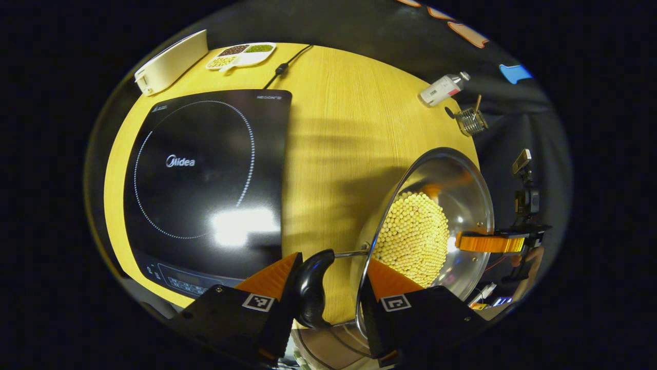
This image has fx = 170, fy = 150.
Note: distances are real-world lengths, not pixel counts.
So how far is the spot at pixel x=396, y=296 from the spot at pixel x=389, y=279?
about 29 millimeters
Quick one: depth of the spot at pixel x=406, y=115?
about 314 millimeters
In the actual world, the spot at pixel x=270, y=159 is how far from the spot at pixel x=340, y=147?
about 120 millimeters
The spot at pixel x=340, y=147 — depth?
about 254 millimeters
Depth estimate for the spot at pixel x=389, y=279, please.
about 91 millimeters
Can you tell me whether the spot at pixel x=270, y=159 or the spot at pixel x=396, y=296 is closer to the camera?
the spot at pixel x=396, y=296
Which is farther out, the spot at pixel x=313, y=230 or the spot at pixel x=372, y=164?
the spot at pixel x=372, y=164
